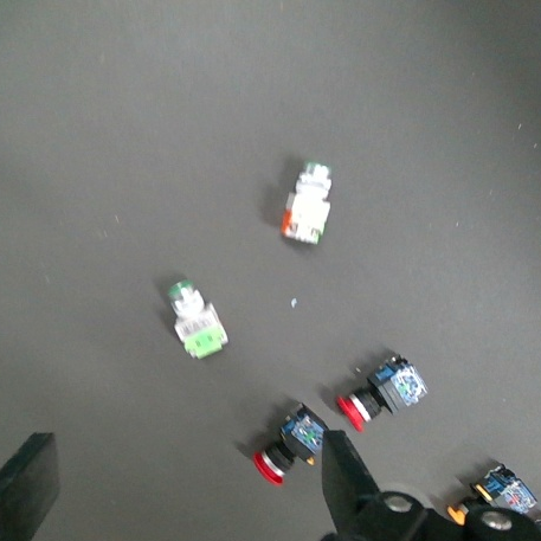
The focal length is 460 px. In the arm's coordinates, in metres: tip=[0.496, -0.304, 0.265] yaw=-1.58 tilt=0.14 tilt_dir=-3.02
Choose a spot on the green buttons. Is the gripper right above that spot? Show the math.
Green buttons: at (195, 321)
Going straight down, the gripper lands at: (203, 297)
Offset right in the picture ~ -0.008 m
Offset up in the picture ~ -0.019 m
Picture right, in the arm's axes = (cos(yaw), sin(yaw)) = (cos(-1.58), sin(-1.58)) = (-0.009, -1.000)
Picture up, in the arm's axes = (-sin(yaw), cos(yaw)) = (1.000, -0.009)
Move = offset right * picture right + offset up * picture up = -0.008 * (-0.009, -1.000) + (-0.019) * (1.000, -0.009) = (-0.019, 0.008) m
New position = tip + move = (0.496, -0.304) + (-0.019, 0.008) = (0.477, -0.296) m
Distance to move = sqrt((-0.019)**2 + 0.008**2) = 0.021 m
Lined up (within 0.02 m)? 0.021 >= 0.02, so no
